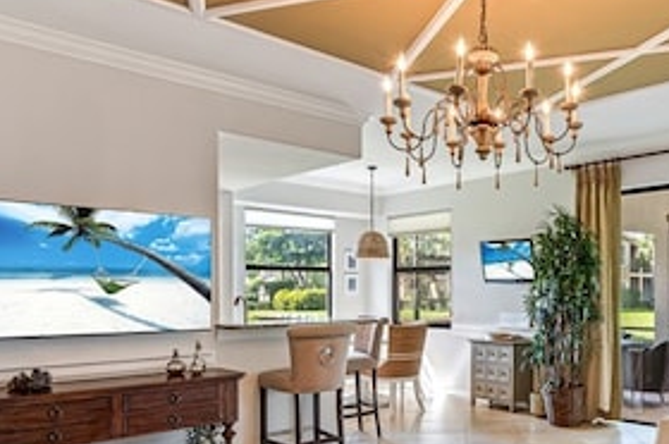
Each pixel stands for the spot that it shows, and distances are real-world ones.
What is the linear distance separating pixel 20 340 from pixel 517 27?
10.2 ft

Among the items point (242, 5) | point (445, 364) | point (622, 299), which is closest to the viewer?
point (242, 5)

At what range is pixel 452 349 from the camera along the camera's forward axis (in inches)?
292

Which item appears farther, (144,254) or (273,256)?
(273,256)

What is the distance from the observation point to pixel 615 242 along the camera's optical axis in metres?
5.44

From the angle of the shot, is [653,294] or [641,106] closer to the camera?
[641,106]

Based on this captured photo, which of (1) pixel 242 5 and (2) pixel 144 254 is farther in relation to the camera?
(2) pixel 144 254

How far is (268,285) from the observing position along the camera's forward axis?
8077mm

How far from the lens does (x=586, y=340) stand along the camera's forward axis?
5.45 meters

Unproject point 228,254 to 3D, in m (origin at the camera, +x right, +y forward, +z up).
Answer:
(-1.10, 7.64, -0.41)

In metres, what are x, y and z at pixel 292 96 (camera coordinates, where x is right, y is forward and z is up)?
(-0.22, 4.75, 0.87)

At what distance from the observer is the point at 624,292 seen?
570 cm

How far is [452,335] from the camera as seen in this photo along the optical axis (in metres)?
7.46

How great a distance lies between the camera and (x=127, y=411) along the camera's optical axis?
11.9 ft

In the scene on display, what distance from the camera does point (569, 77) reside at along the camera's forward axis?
7.69ft

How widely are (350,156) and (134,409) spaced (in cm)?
242

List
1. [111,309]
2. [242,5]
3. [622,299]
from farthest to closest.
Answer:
[622,299], [111,309], [242,5]

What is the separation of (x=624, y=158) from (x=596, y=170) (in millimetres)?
297

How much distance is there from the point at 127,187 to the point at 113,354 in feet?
3.29

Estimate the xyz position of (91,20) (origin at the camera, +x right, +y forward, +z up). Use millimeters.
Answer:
(-1162, 3760, 1009)

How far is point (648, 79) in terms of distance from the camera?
3.88m

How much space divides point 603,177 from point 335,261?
3.98m

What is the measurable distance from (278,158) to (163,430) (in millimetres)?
2391
